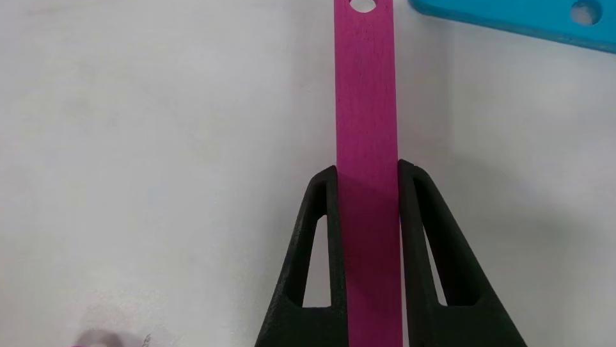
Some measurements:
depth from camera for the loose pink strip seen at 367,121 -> 12.8 cm.
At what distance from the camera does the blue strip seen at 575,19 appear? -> 13.9 cm.
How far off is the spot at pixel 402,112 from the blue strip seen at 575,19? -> 6.7 cm.
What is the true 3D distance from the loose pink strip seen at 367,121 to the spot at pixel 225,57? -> 6.5 cm.
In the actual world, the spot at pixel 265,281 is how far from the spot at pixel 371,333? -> 4.4 cm.
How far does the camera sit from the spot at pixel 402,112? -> 14.7 cm.
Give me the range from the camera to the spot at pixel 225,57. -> 16.1 cm.
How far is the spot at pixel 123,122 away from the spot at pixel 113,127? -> 0.4 cm.
